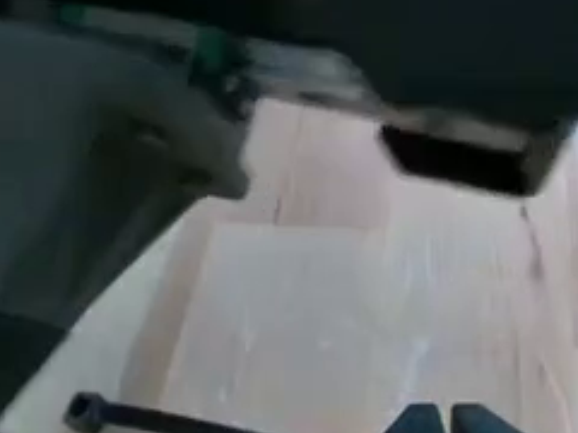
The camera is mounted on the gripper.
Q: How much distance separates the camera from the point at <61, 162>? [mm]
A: 118
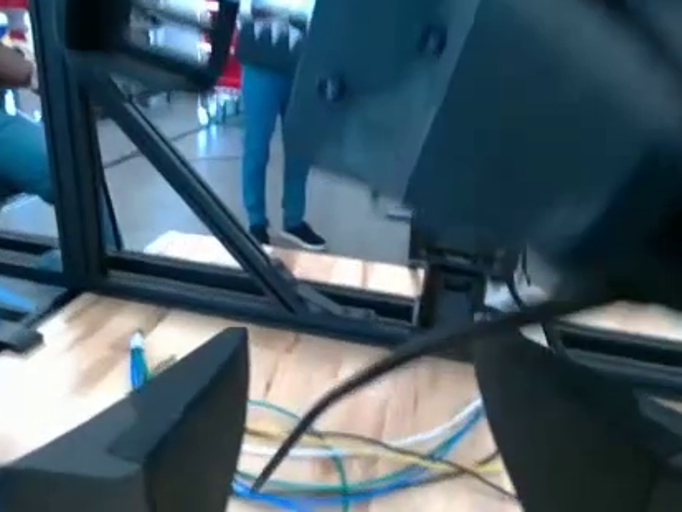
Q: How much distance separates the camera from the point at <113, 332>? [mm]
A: 466
